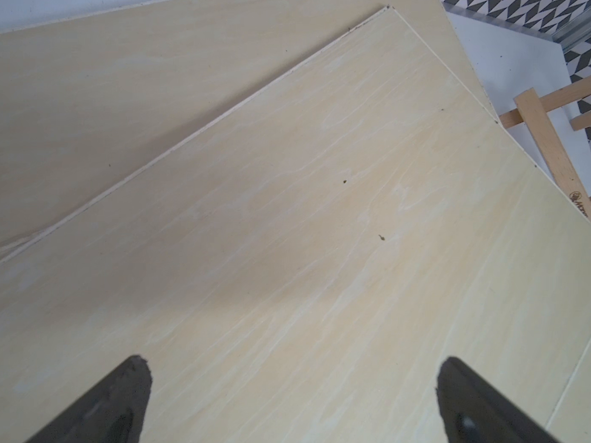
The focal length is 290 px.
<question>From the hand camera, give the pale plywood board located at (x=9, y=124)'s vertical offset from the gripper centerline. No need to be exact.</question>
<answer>up: 0.06 metres</answer>
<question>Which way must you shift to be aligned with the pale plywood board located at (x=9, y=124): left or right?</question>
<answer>left</answer>
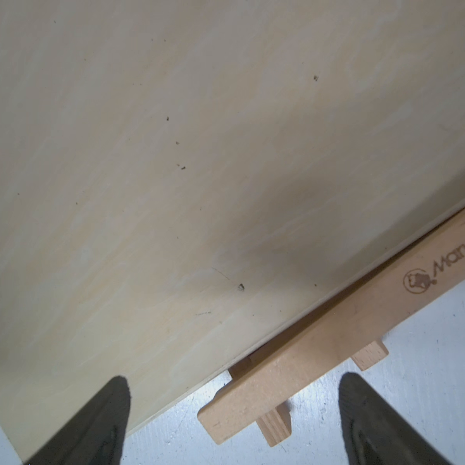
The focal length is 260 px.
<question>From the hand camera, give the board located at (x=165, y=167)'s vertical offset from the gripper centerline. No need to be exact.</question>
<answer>up: 0.05 metres</answer>
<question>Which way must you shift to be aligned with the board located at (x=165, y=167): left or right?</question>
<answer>left</answer>
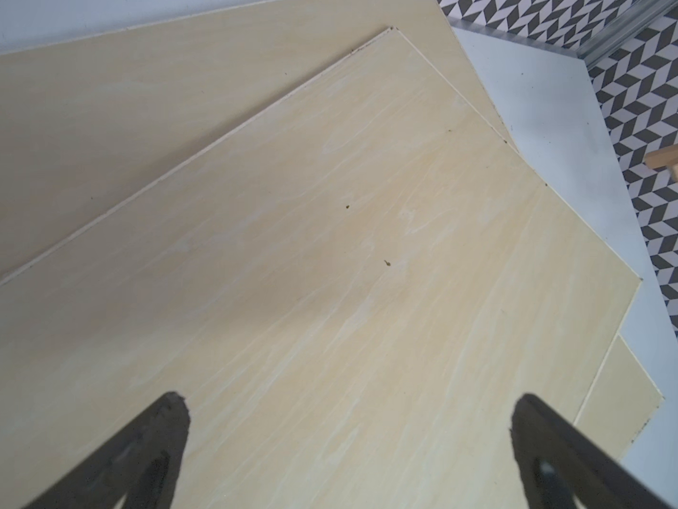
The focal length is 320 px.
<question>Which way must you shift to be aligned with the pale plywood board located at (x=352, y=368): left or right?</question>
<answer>right</answer>
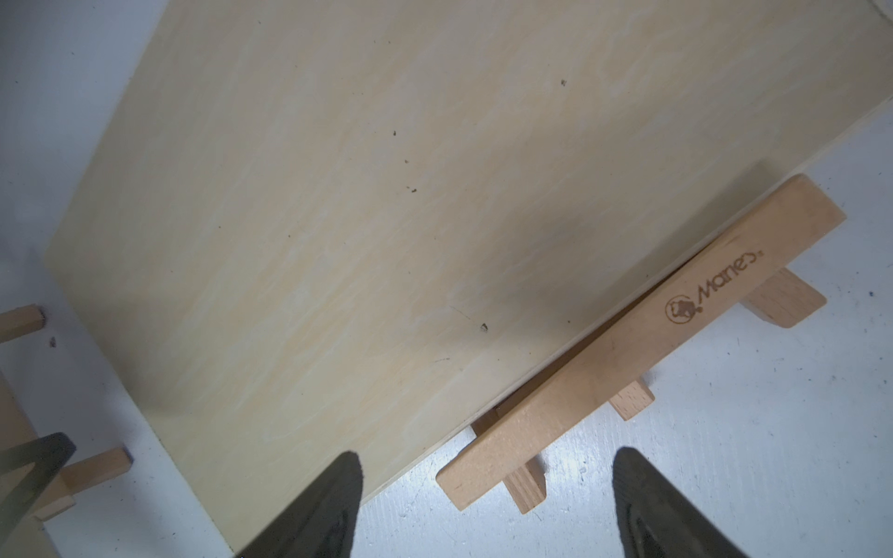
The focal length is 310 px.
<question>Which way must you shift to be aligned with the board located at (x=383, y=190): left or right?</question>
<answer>left</answer>
